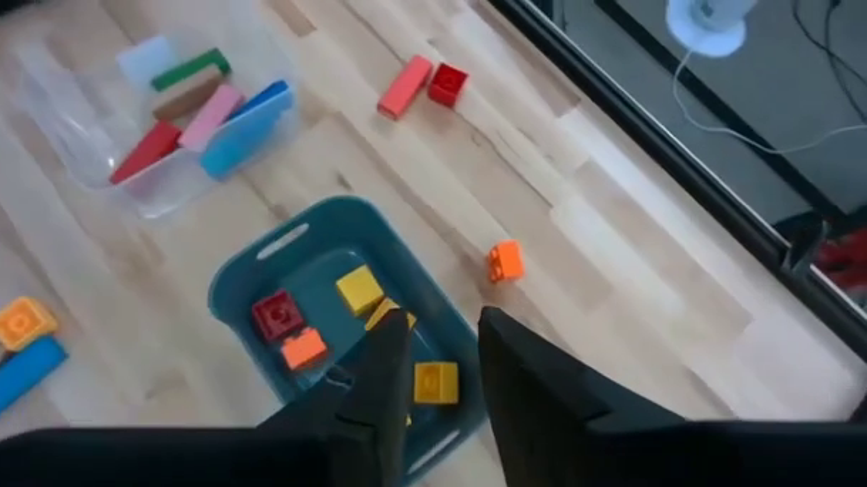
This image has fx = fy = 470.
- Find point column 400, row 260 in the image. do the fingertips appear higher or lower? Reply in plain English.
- The fingertips are lower in the image.
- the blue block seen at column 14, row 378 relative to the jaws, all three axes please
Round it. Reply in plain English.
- Head 32 cm to the left, 17 cm down and 21 cm forward.
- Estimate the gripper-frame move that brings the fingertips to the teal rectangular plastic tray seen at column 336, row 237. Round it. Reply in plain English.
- Measured from the fingertips in the gripper frame, the teal rectangular plastic tray seen at column 336, row 237 lies 7 cm to the left, 8 cm down and 29 cm forward.
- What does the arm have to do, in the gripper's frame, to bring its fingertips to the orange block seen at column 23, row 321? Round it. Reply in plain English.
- The TCP reaches the orange block seen at column 23, row 321 after a tool-frame translation of 32 cm to the left, 13 cm down and 23 cm forward.
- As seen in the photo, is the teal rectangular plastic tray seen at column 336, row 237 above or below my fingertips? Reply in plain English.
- In the photo, the teal rectangular plastic tray seen at column 336, row 237 is above the fingertips.
